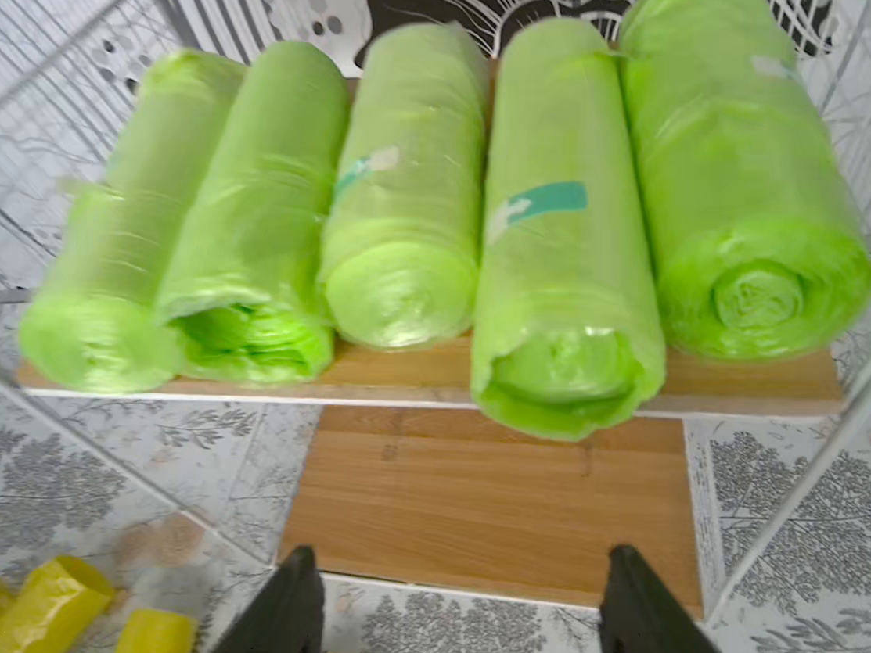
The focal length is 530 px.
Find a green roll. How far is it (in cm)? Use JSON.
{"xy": [570, 353], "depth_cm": 12.8}
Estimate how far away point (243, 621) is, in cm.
7.5
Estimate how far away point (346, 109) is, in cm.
22.6
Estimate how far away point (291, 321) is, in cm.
15.9
